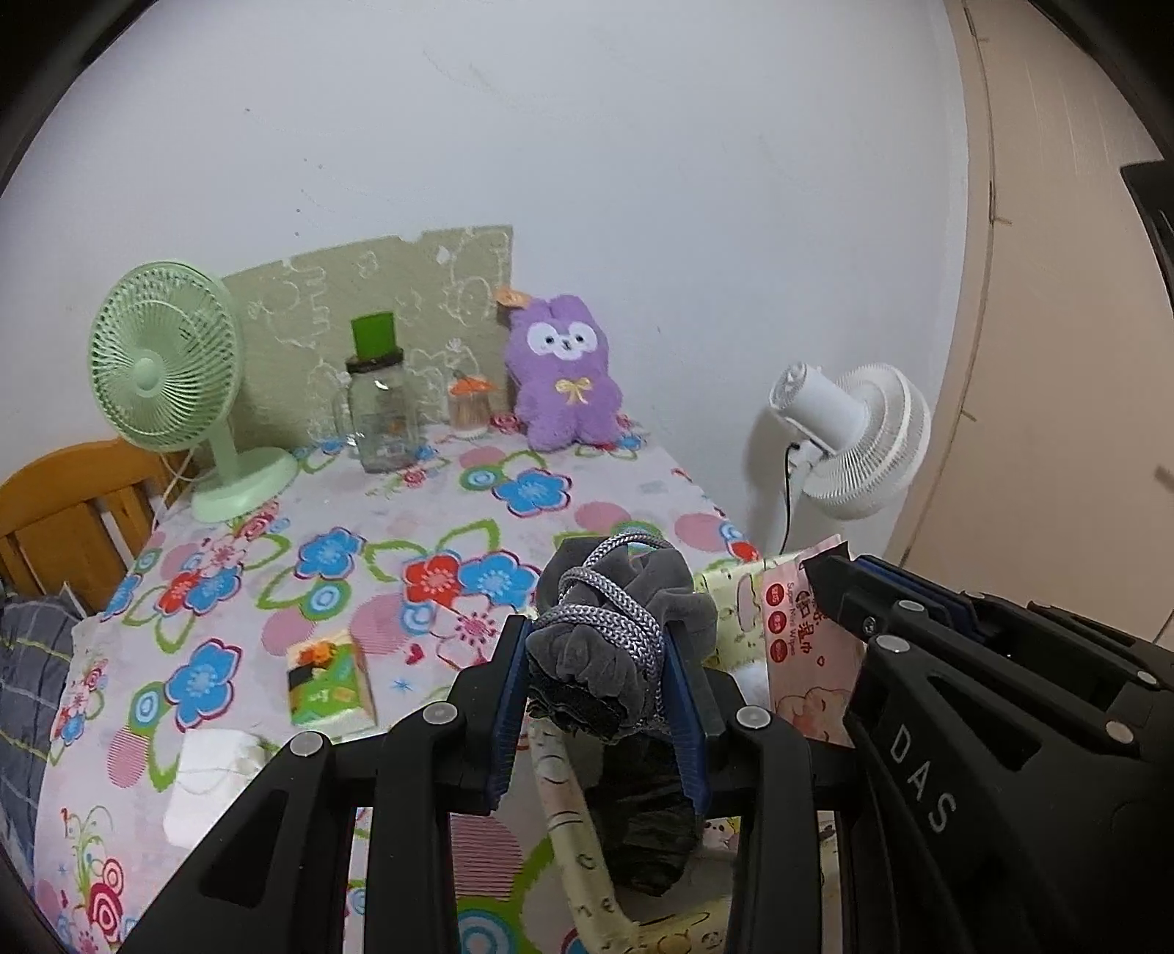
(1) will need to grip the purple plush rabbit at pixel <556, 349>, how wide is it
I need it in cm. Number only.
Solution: 12.1
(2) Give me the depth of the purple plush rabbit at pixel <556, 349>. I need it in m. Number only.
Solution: 0.538
